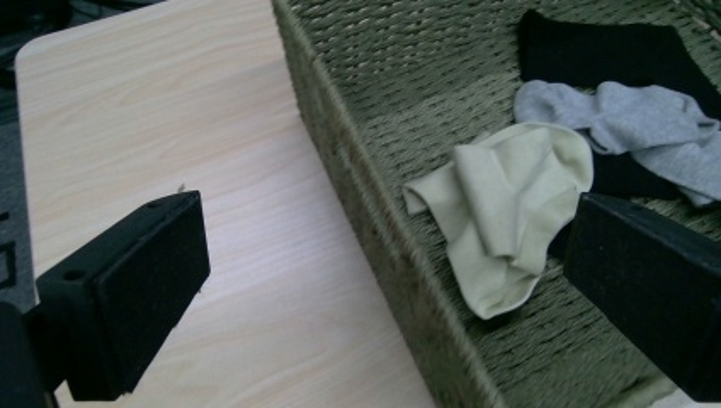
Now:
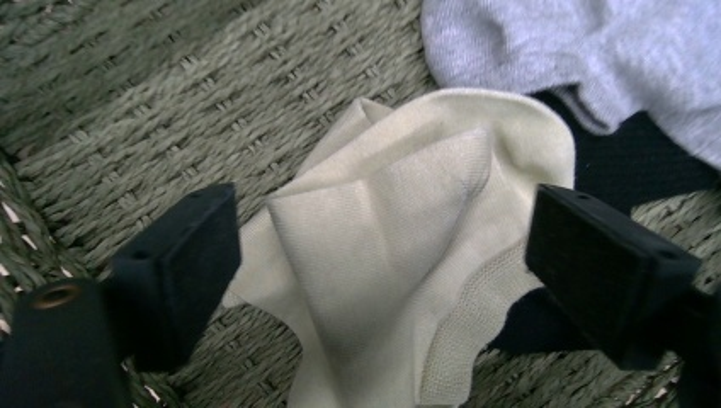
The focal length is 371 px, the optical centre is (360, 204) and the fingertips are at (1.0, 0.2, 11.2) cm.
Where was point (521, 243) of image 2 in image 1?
[568, 192]
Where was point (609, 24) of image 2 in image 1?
[603, 113]
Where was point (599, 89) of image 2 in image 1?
[601, 134]
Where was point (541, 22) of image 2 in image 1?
[570, 108]
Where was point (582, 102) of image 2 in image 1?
[592, 137]
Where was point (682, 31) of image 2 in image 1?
[638, 117]
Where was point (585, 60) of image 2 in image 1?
[593, 123]
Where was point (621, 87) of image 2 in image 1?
[613, 138]
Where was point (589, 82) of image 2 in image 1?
[595, 130]
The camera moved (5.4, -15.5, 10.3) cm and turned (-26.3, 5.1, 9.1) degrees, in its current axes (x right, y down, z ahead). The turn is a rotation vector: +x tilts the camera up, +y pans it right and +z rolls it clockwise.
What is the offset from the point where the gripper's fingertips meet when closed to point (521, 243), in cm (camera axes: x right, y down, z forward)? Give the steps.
In image 1: (568, 192)
Lens distortion: small
Corrected for the turn = (568, 192) rotated by (26.3, -5.1, -9.1) degrees = (534, -25)
Disparity in y = -25 - 243 = -268 px
Pixels from centre = -25 - 204 = -229 px
Depth = (focal length * move down - pixels from centre * move ahead) / disparity = (371 * (-15.5) - (-229) * 10.3) / (-268) = (-5750.5 - (-2358.7)) / (-268) = -3391.8 / (-268) = 12.7 cm
Right of the camera = (x - centre x) * depth / focal length = (521 - 360) * 12.7 / 371 = 5.5 cm
Down from the camera = (y - centre y) * depth / focal length = (243 - 204) * 12.7 / 371 = 1.3 cm
Offset = (right, down, depth) - fingertips = (5.5, 1.3, 12.7) - (1.0, 0.2, 11.2) = (4.5, 1.1, 1.5) cm
If I closed now, would that point be between the fingertips? maybe
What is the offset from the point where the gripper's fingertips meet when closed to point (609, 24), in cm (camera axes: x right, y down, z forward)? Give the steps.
In image 1: (603, 113)
Lens distortion: small
Corrected for the turn = (603, 113) rotated by (26.3, -5.1, -9.1) degrees = (583, -143)
Disparity in y = -143 - 24 = -167 px
Pixels from centre = -143 - 204 = -347 px
Depth = (focal length * move down - pixels from centre * move ahead) / disparity = (371 * (-15.5) - (-347) * 10.3) / (-167) = (-5750.5 - (-3574.1)) / (-167) = -2176.4 / (-167) = 13.0 cm
Right of the camera = (x - centre x) * depth / focal length = (609 - 360) * 13.0 / 371 = 8.7 cm
Down from the camera = (y - centre y) * depth / focal length = (24 - 204) * 13.0 / 371 = -6.3 cm
Offset = (right, down, depth) - fingertips = (8.7, -6.3, 13.0) - (1.0, 0.2, 11.2) = (7.7, -6.5, 1.8) cm
If I closed now, would that point be between the fingertips? no
